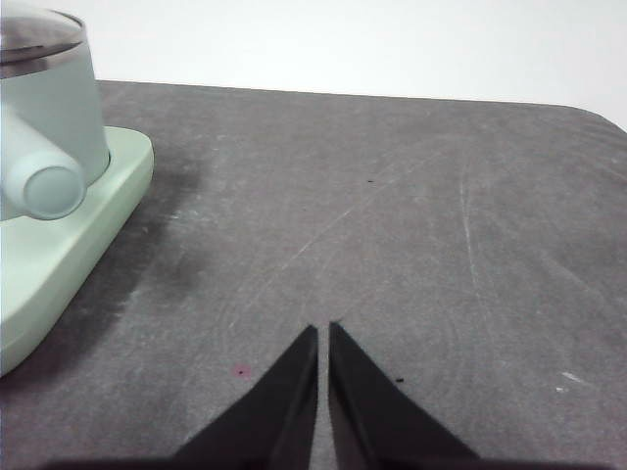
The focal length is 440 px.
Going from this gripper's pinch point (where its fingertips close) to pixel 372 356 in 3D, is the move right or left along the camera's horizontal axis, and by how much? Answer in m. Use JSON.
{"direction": "right", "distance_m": 0.030}

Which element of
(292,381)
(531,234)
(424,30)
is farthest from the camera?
(424,30)

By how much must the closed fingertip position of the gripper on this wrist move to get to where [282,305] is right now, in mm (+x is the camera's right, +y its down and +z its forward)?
(-27, 19, 175)

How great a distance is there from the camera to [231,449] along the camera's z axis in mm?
68

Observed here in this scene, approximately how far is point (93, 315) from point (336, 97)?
51.1cm

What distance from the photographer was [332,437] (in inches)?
8.79

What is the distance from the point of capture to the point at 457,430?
0.757 ft

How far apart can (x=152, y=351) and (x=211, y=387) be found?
0.04 metres

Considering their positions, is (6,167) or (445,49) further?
(445,49)

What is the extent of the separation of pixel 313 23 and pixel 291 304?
49.4 centimetres

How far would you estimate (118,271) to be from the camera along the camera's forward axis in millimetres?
316

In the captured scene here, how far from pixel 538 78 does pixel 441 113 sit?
0.17 m

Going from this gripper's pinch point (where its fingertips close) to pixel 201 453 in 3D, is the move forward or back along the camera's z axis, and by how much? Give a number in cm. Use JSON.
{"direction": "back", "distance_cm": 5.6}

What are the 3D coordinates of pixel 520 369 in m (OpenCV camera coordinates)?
(0.119, 0.082, 0.266)

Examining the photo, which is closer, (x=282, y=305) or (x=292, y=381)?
(x=292, y=381)

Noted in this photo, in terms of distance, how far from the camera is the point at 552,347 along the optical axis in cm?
28.3

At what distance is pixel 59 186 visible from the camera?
0.19m

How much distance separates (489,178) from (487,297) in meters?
0.20

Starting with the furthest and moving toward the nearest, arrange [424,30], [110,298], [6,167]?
[424,30], [110,298], [6,167]

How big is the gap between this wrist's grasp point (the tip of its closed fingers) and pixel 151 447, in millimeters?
142

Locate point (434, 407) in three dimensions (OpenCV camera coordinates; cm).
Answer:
(6.1, 9.5, 24.1)

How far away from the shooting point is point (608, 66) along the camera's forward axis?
2.178 ft

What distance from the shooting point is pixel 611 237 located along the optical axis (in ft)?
1.30

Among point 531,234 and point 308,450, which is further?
point 531,234

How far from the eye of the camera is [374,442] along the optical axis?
7.0cm

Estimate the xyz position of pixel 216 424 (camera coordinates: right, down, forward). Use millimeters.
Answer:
(-18, 32, 75)

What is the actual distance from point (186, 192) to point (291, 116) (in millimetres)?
238
